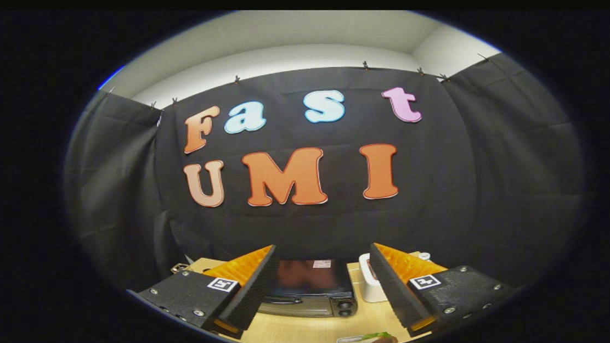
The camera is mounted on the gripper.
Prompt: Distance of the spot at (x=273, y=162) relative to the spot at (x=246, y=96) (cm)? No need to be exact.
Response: It's about 44cm.

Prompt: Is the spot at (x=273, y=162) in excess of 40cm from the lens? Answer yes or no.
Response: Yes

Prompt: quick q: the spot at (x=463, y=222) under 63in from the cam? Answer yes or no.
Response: Yes

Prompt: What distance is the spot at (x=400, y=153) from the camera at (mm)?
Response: It's about 735mm away.

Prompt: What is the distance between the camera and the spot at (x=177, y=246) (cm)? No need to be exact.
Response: About 89cm from the camera.

